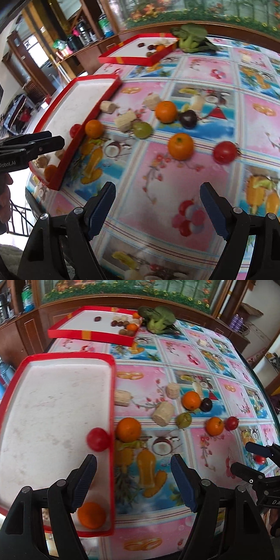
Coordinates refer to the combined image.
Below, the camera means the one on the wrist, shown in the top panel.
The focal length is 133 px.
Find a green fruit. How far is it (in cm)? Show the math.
Position in the image: (142, 129)
Edge pixels: (132, 128), (153, 132)
Apparent span = √((153 - 132)² + (132 - 128)²) = 21 px
Actual span ≈ 3.2 cm
Distance from the camera = focal length × actual span / apparent span = 133 × 3.2 / 21 = 20.3 cm
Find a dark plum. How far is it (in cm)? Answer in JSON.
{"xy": [188, 119], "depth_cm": 18.4}
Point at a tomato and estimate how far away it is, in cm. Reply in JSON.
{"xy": [225, 152], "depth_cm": 14.4}
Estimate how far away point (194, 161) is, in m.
0.173
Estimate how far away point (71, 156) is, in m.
0.212
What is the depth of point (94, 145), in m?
0.227
